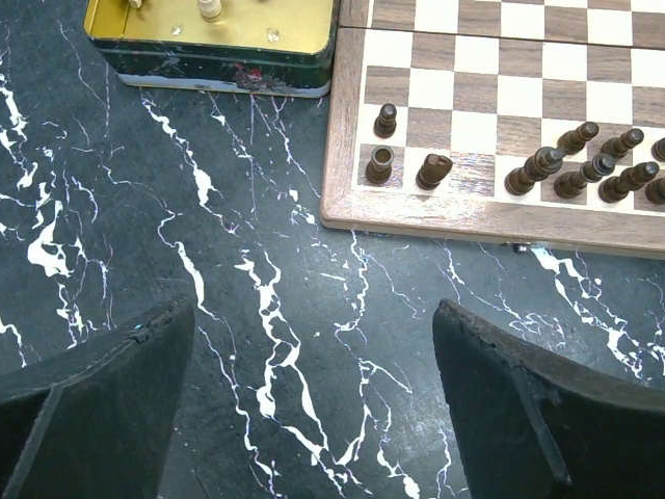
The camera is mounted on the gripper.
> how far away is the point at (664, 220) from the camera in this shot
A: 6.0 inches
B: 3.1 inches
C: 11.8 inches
C
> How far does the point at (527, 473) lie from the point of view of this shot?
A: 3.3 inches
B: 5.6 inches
A
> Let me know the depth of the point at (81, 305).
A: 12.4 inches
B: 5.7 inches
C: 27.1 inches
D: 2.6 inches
A
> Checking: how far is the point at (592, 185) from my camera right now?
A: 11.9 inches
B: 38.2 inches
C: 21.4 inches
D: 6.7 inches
A
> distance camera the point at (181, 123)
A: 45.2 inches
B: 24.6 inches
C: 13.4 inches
C
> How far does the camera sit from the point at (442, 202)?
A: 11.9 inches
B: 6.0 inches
A
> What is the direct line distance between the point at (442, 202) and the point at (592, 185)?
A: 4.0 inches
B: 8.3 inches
A
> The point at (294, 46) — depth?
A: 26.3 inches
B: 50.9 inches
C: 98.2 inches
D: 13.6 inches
D
